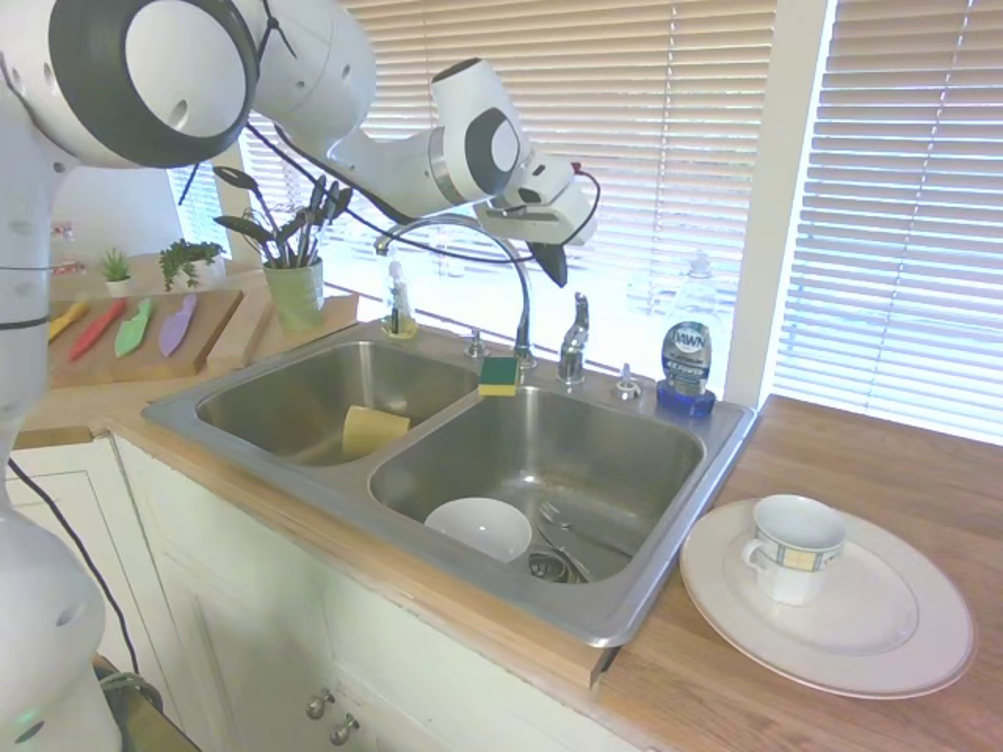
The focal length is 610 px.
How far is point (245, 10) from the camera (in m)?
0.416
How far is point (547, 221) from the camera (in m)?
0.813
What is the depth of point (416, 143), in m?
0.702
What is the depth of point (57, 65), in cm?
31.9
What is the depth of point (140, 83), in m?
0.323
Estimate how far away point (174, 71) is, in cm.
33.0
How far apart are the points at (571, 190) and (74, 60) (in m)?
0.562
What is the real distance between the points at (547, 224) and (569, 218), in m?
0.049
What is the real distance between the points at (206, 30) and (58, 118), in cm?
9.8
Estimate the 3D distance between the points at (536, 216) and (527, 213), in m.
0.016
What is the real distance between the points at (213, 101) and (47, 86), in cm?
8.4
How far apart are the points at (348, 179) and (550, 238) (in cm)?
28.8
